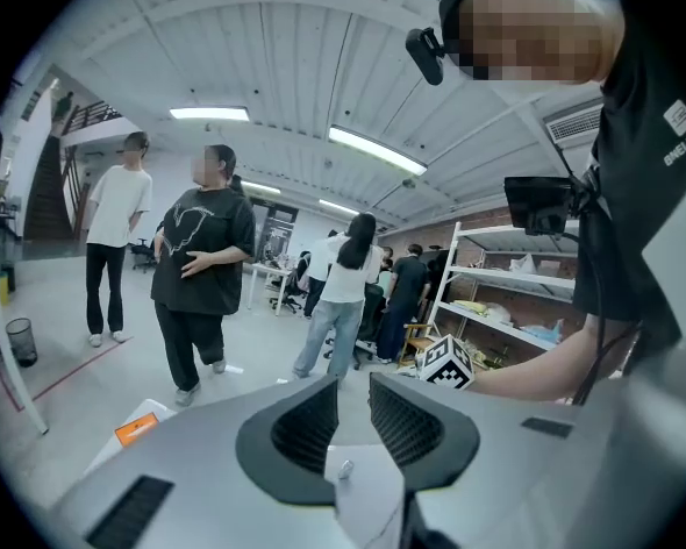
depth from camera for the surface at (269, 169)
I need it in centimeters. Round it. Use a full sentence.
The surface at (269, 169) appears at a camera distance of 376 cm.
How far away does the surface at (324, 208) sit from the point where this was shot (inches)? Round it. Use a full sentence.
Relative to the camera, the surface at (324, 208) sits at a depth of 195 in.
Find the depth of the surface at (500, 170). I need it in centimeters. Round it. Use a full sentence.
The distance from the camera to the surface at (500, 170) is 161 cm.
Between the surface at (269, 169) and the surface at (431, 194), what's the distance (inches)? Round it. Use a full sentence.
In the real scene, the surface at (269, 169) and the surface at (431, 194) are separated by 144 in, point to point.
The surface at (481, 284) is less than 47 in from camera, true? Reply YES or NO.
NO
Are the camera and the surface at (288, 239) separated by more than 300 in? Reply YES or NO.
NO
